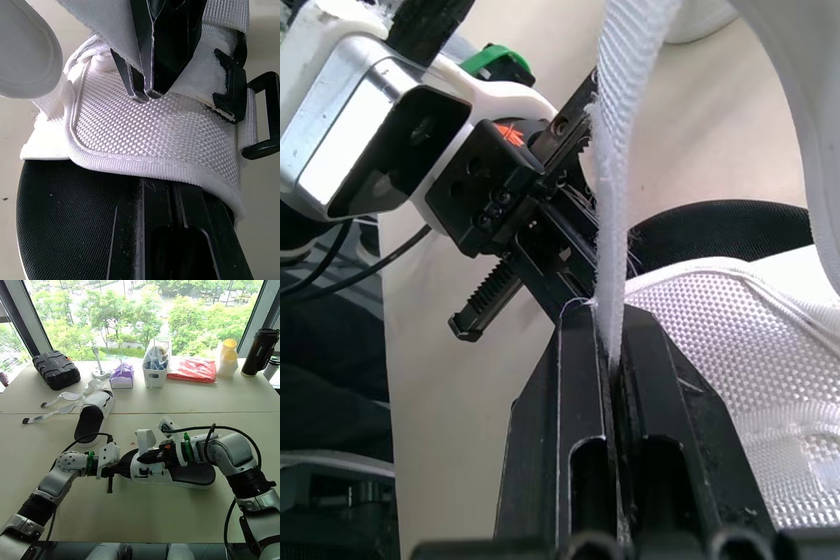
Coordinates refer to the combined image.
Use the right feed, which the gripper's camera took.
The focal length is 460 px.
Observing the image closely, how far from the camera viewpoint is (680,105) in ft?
0.70

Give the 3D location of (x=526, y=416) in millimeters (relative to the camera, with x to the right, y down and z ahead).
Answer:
(-5, 19, 66)

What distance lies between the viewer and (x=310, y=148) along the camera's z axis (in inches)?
4.18

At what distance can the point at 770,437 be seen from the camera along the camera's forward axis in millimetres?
94

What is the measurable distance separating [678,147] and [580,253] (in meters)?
0.09

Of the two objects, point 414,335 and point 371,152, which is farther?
point 414,335

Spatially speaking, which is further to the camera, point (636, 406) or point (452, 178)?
point (452, 178)

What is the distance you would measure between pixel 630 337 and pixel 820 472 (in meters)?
0.05

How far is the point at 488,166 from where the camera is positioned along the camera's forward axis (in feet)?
0.48

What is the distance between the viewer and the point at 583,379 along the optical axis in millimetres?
67

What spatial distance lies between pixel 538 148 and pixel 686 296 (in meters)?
0.07

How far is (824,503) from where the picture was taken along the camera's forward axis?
0.09 m

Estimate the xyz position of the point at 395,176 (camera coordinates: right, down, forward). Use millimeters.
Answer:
(-45, -29, 128)

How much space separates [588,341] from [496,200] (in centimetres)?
7.9

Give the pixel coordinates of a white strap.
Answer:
(624,150)

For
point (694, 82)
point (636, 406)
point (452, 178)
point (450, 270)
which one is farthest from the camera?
point (450, 270)

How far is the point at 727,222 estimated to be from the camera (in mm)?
158

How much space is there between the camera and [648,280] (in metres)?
0.12
